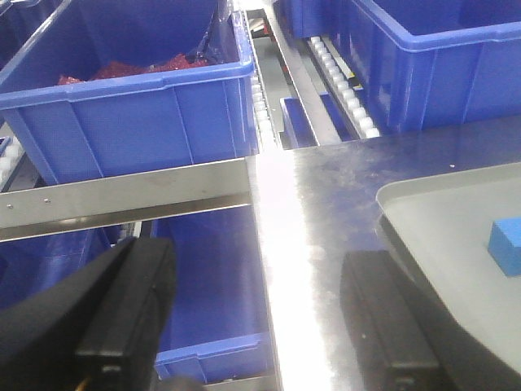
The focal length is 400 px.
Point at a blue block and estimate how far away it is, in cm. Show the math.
Location: (505, 235)
Opposite edges: (504, 219), (504, 273)
Apparent span = 273 − 219 = 54 px
Real span ≈ 4.7 cm
Distance from the camera = focal length × real span ÷ apparent span = 400 × 4.7 ÷ 54 = 34.8 cm
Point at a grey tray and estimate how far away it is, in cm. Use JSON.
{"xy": [442, 215], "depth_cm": 43.0}
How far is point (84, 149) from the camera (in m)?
0.575
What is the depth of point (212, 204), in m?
0.664
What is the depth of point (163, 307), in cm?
10.9
